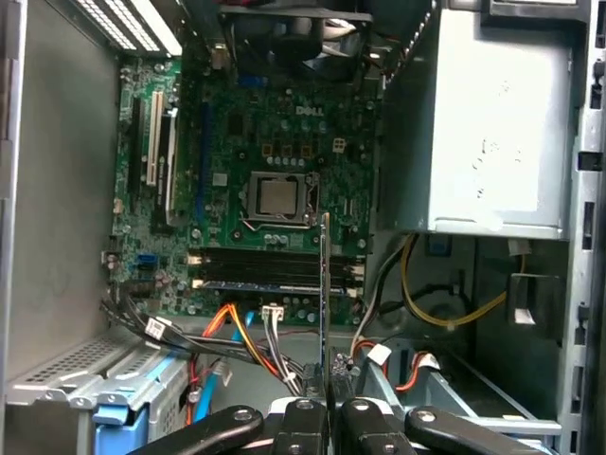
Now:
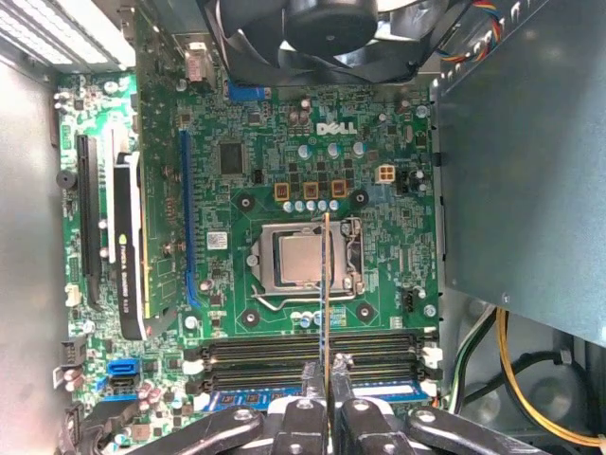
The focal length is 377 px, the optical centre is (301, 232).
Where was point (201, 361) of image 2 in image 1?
[200, 258]
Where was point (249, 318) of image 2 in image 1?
[236, 235]
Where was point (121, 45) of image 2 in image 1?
[171, 41]
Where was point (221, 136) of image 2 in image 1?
[230, 109]
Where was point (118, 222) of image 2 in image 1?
[160, 148]
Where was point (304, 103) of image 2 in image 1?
[288, 91]
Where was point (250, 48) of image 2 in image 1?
[252, 52]
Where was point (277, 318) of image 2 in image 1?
[255, 237]
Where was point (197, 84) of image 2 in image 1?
[217, 72]
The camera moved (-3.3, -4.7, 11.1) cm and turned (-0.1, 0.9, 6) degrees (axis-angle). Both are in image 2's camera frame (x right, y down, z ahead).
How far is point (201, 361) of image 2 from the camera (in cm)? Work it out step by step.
In image 1: (200, 258)
Lens distortion: small
Corrected for the turn = (200, 258) rotated by (0.1, -0.9, -6) degrees = (197, 268)
Disparity in y = 268 - 361 = -93 px
Pixels from centre = 268 - 232 = 36 px
Depth = (focal length · move down - pixels from centre · move ahead) / disparity = (377 · (-4.7) - 36 · 11.1) / (-93) = (-1771.9 - 399.6) / (-93) = -2171.5 / (-93) = 23.3 cm
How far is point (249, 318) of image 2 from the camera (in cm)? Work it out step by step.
In image 1: (236, 235)
Lens distortion: small
Corrected for the turn = (236, 235) rotated by (0.1, -0.9, -6) degrees = (231, 241)
Disparity in y = 241 - 318 = -77 px
Pixels from centre = 241 - 232 = 9 px
Depth = (focal length · move down - pixels from centre · move ahead) / disparity = (377 · (-4.7) - 9 · 11.1) / (-77) = (-1771.9 - 99.9) / (-77) = -1871.8 / (-77) = 24.3 cm
